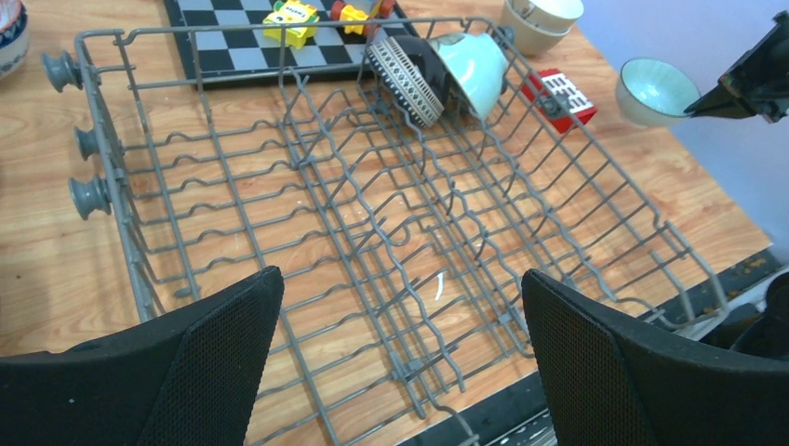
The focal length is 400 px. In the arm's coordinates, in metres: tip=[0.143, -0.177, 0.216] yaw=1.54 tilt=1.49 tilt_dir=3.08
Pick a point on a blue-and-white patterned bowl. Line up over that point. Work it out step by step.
Blue-and-white patterned bowl: at (20, 42)
Going straight down, the gripper lands at: (325, 395)
Gap right in the image: about -0.306 m
Gap up in the image: about 0.258 m
Image right, in the arm's axes = (cos(yaw), sin(yaw)) = (cos(1.54), sin(1.54)) = (0.031, 1.000)
Image up, in the arm's axes = (-sin(yaw), cos(yaw)) = (-1.000, 0.031)
Move = gap right * image right + gap up * image up = -0.306 * (0.031, 1.000) + 0.258 * (-1.000, 0.031) = (-0.267, -0.298) m
New position = tip + move = (0.143, -0.177) + (-0.267, -0.298) = (-0.124, -0.475) m
Length of the move = sqrt((-0.267)^2 + (-0.298)^2) = 0.400 m
Lined up before the move (within 0.02 m)? 0.400 >= 0.02, so no
